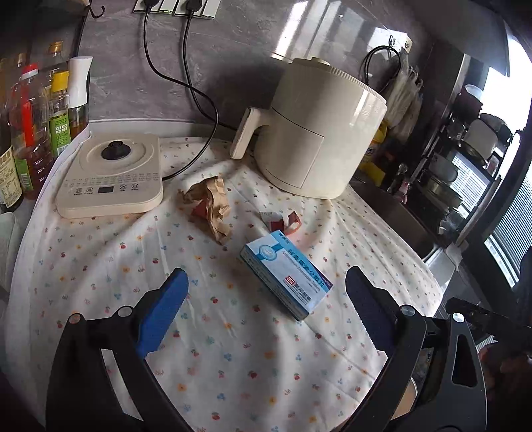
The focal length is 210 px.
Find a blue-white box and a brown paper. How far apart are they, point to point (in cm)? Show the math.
Blue-white box: pixel (285, 270), depth: about 21.9 cm
Brown paper: pixel (213, 207), depth: about 24.9 cm
Offset across the image: about 11.2 cm
Depth offset = 24.9 - 21.9 = 3.0 cm
Straight-line distance = sqrt(offset across the image^2 + depth offset^2) = sqrt(11.2^2 + 3.0^2) = 11.6 cm
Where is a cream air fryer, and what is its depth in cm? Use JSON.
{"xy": [322, 120], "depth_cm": 30.4}
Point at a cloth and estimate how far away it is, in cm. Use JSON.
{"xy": [233, 362], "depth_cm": 15.0}
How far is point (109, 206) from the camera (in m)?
0.201
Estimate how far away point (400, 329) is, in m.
0.058
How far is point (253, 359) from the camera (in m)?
0.157
